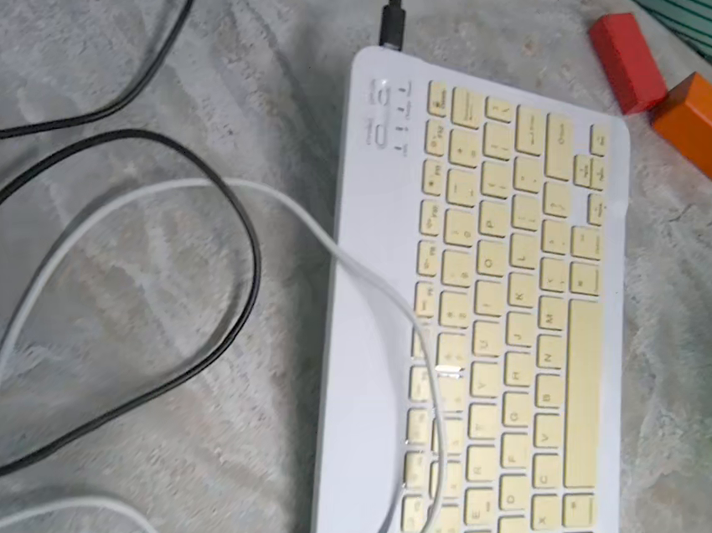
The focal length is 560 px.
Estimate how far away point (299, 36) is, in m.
0.29
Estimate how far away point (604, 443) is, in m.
0.27
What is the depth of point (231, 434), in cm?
23.1
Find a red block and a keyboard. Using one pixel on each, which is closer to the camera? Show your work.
Red block: pixel (617, 37), depth ≈ 36.1 cm
Keyboard: pixel (483, 172), depth ≈ 26.4 cm
Comparison: 26.4 < 36.1
Answer: keyboard
